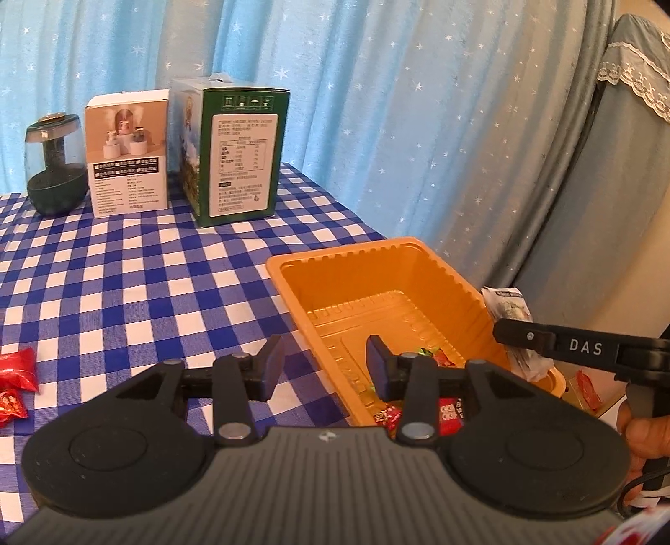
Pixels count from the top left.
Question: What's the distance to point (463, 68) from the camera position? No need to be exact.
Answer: 706 mm

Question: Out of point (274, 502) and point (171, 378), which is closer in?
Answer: point (274, 502)

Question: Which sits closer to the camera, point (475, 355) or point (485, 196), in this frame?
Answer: point (475, 355)

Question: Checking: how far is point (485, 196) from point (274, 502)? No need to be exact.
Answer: 1203 mm

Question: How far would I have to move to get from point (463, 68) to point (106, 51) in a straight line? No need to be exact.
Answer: 937 mm

